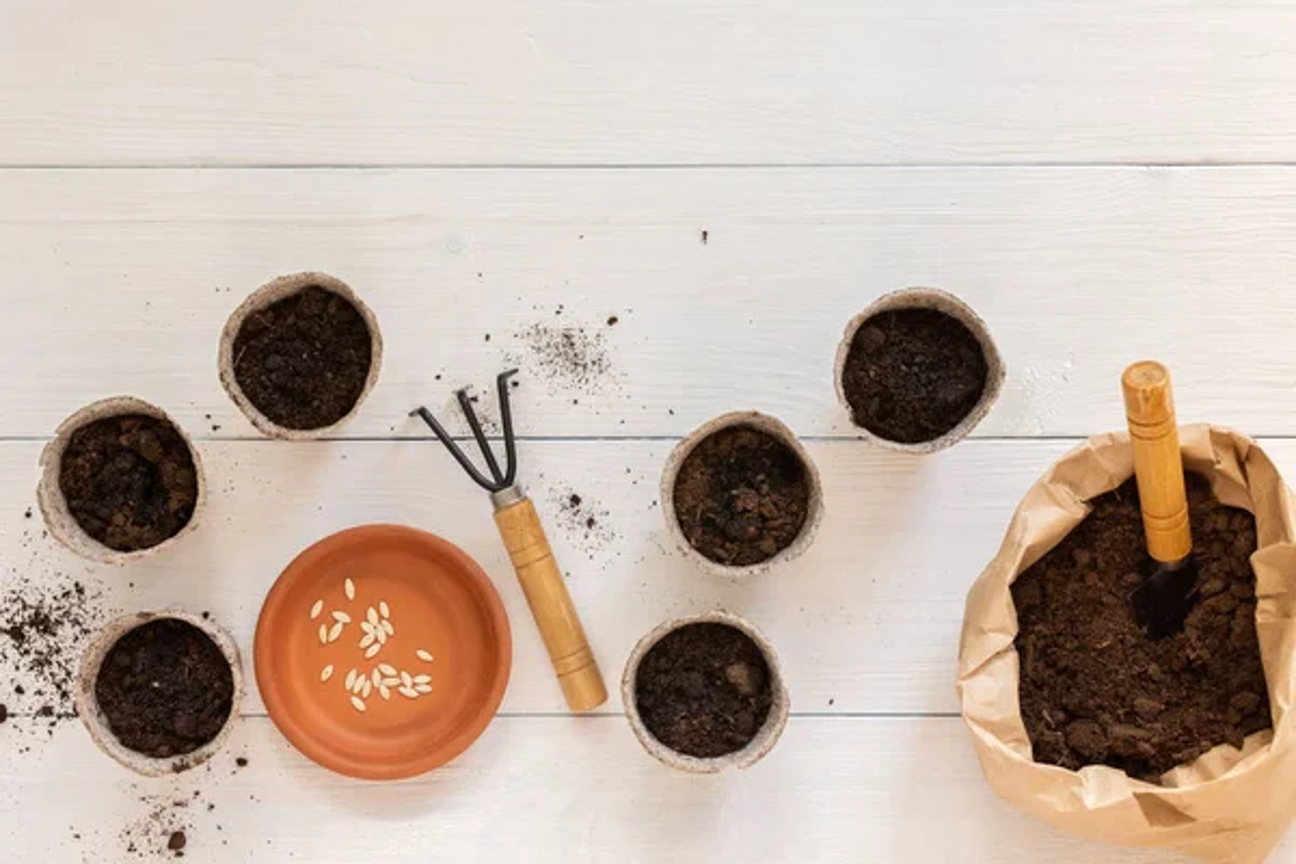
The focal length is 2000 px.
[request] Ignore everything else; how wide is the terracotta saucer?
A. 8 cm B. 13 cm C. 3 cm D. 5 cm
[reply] B. 13 cm
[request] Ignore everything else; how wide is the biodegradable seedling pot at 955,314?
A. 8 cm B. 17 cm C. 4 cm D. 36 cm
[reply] A. 8 cm
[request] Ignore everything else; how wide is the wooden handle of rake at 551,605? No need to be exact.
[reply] 2 cm
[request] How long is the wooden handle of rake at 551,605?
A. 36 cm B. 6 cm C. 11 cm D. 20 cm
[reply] C. 11 cm
